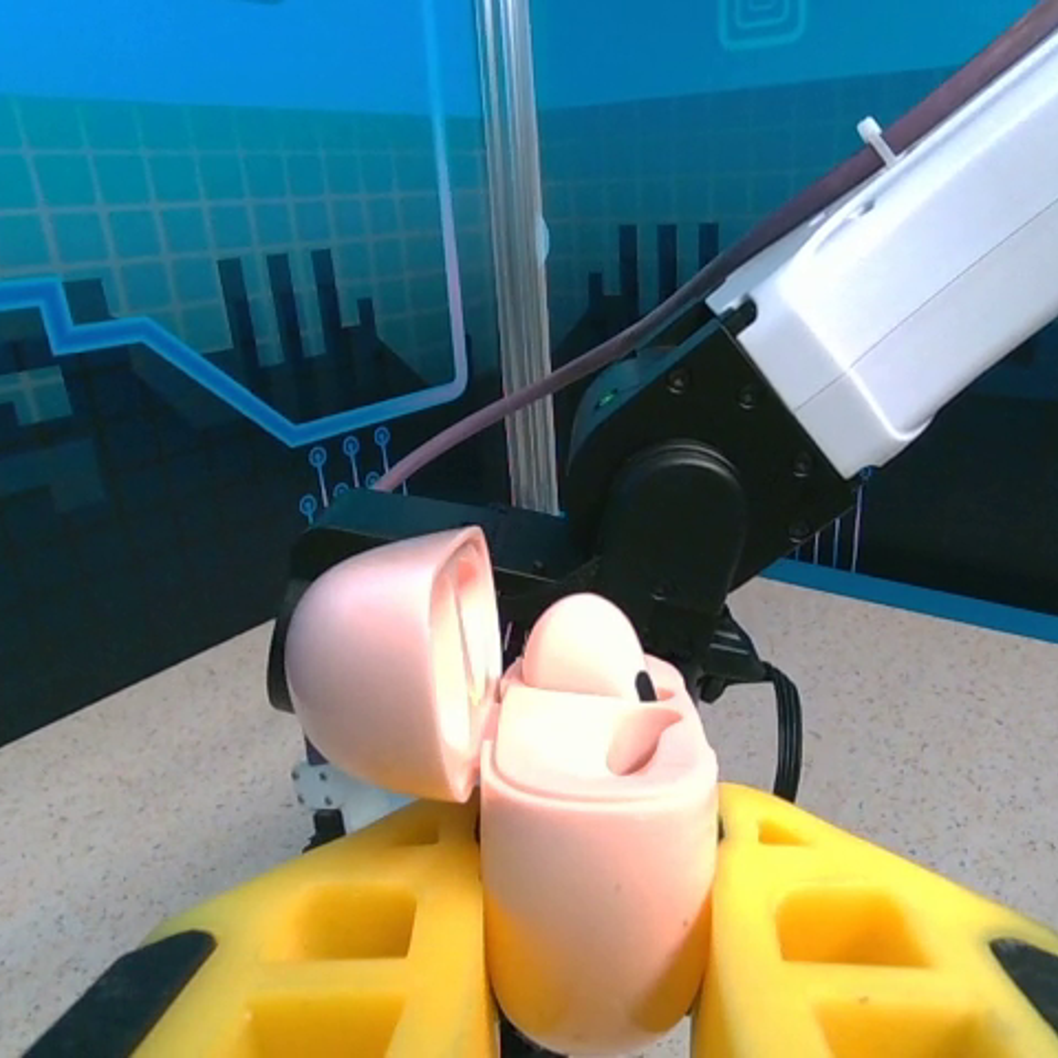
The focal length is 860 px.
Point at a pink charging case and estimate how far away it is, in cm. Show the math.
Position in the image: (598, 882)
Edge pixels: (380, 547), (696, 991)
Size in pixels = √((696 - 380)² + (991 - 547)²) = 545 px
True size ≈ 4.5 cm
Depth = focal length · true size / size in pixels = 860 · 4.5 / 545 = 7.1 cm
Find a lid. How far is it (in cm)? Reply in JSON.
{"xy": [393, 662], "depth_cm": 6.8}
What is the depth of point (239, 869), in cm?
45.6
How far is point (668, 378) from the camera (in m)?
0.206
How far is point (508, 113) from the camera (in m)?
0.821
